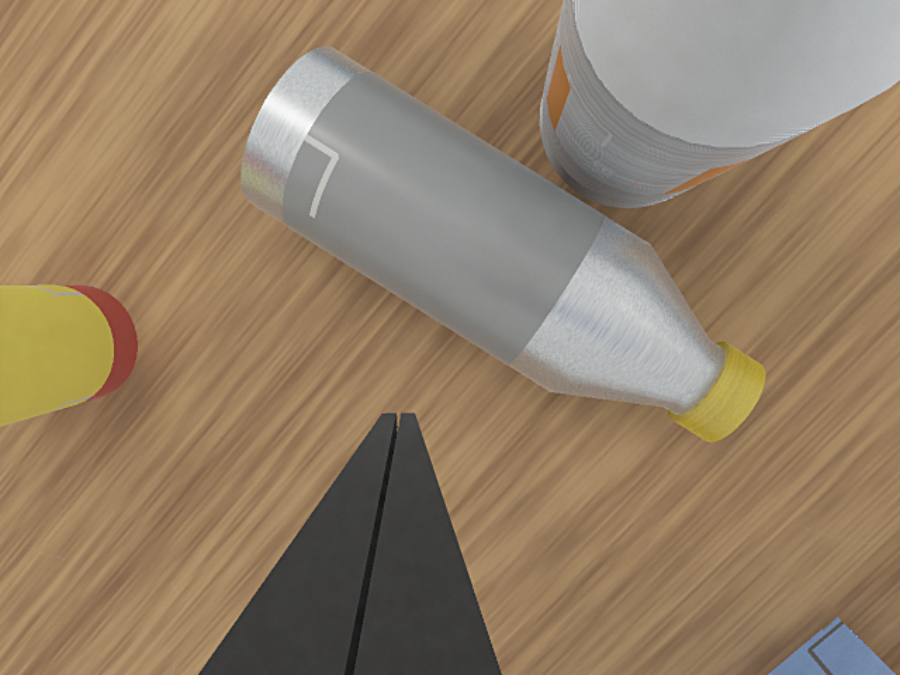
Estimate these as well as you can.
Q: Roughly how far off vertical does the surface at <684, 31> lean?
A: 30 deg
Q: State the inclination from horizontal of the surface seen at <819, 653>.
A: 90 deg
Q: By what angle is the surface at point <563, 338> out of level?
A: 22 deg
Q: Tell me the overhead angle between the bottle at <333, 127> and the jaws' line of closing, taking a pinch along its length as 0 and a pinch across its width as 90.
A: 33 deg
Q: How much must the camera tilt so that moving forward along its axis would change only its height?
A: 7 deg
